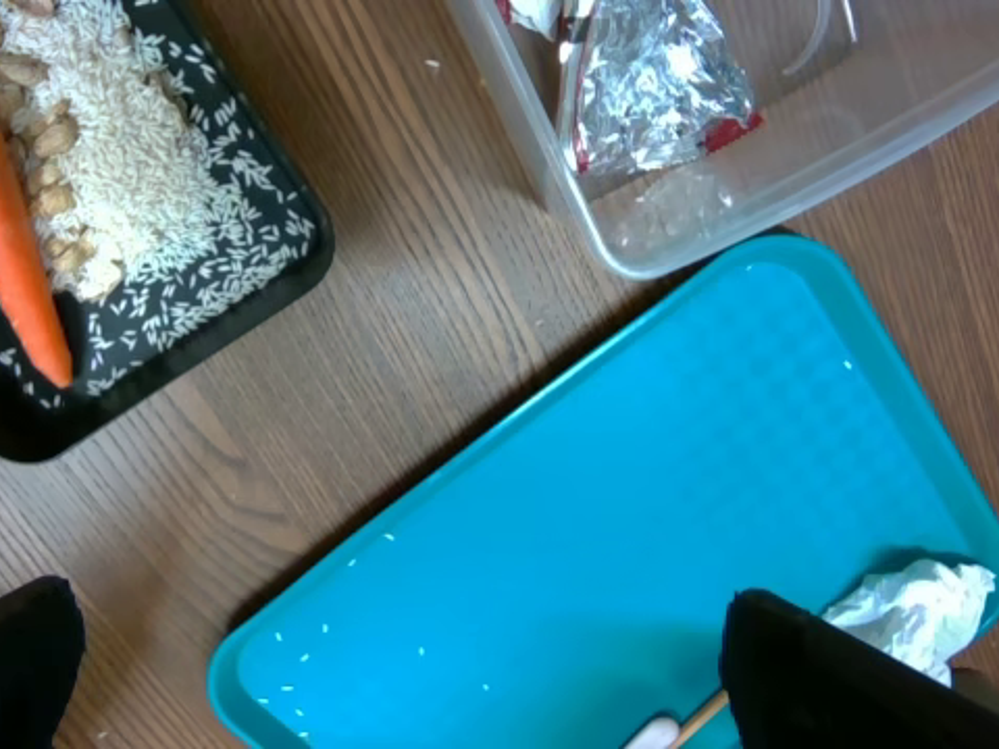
The sideways correction needed to align the end effector with the foil wrapper at column 658, row 92 is 0.11 m to the right.
Projected onto the approach axis, the distance from the fingertips to the foil wrapper at column 658, row 92 comes to 0.24 m.
The gap between the jaw tips and the rice at column 155, row 209 is about 0.26 m.
